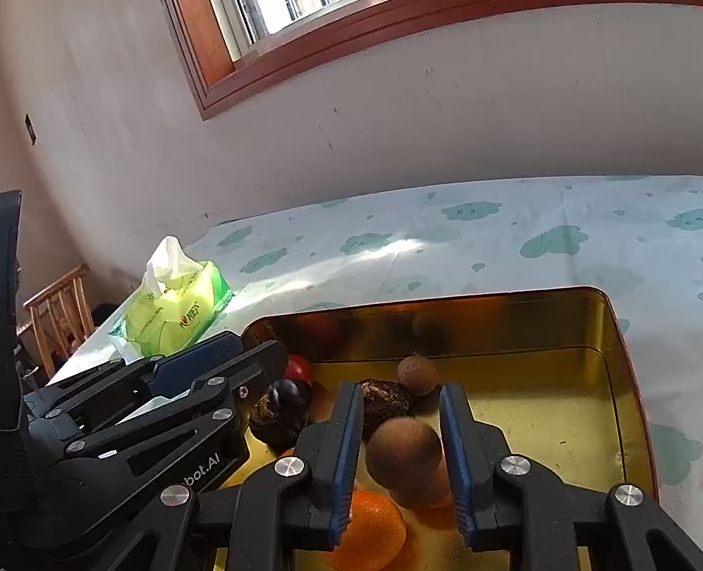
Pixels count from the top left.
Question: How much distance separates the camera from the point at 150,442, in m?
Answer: Maybe 0.099 m.

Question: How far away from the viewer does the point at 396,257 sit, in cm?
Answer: It's roughly 38.1 cm from the lens.

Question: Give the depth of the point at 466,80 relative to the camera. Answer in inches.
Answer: I'd estimate 19.5 in.

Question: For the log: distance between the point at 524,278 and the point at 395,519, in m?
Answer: I get 0.212 m.

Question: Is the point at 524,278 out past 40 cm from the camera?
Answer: no

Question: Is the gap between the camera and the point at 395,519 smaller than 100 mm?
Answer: no

